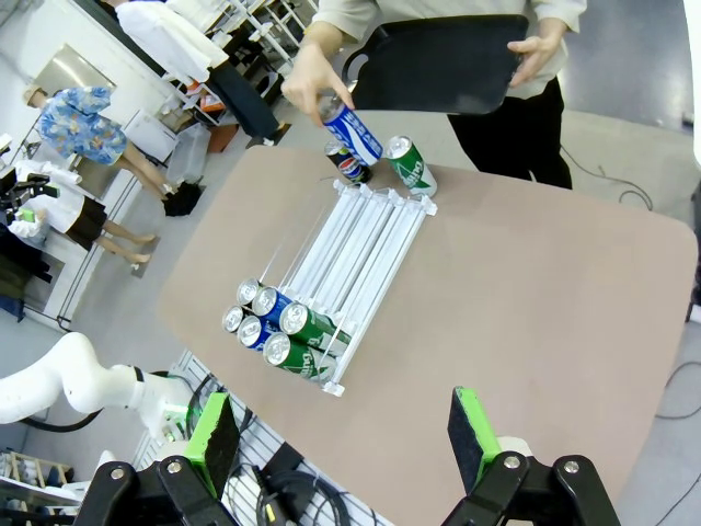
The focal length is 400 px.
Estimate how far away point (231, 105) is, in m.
2.447
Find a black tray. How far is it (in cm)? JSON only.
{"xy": [451, 65], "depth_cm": 59.1}
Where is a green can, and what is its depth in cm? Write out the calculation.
Pixel: (405, 158)
Edge pixels: (399, 175), (423, 159)
Size in pixels = sqrt((423 - 399)^2 + (175 - 159)^2) = 29 px
True size ≈ 4.9 cm
Depth = focal length * true size / size in pixels = 400 * 4.9 / 29 = 67.6 cm
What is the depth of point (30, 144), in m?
2.605
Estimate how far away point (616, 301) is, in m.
0.481
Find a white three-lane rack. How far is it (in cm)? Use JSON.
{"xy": [346, 262], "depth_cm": 76.1}
